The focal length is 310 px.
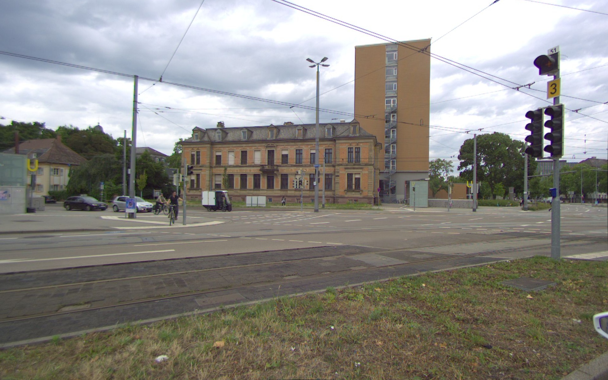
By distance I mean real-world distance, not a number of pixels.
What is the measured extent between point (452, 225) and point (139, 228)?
51.1 ft

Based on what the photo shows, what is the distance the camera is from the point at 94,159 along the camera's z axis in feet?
198

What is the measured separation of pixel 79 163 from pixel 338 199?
161ft

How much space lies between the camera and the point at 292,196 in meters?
54.2

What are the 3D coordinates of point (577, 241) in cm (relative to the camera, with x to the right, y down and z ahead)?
(981, 170, 1127)

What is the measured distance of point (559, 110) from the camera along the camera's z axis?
680 centimetres

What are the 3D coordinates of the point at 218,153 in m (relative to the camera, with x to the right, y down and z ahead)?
(-16.33, -7.04, 58.13)

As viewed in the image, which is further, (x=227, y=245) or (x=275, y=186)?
(x=275, y=186)

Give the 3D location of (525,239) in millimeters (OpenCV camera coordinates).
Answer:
(7979, 1657, 11330)

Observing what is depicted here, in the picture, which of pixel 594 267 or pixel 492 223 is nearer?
pixel 594 267

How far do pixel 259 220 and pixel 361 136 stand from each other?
35.5 m

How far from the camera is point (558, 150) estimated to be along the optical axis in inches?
266

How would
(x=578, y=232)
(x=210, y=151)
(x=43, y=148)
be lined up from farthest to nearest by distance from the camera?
(x=43, y=148) → (x=210, y=151) → (x=578, y=232)

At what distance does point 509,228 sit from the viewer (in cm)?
1491

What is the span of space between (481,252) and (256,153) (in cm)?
5028

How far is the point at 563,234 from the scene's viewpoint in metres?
12.9

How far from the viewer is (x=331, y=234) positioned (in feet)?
38.6

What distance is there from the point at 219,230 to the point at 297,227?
11.8 feet

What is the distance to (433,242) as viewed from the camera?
10.2 metres

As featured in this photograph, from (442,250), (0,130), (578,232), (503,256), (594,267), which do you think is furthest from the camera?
(0,130)

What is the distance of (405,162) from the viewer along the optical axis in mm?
75581

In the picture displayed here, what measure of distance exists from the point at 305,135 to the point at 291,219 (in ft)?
118
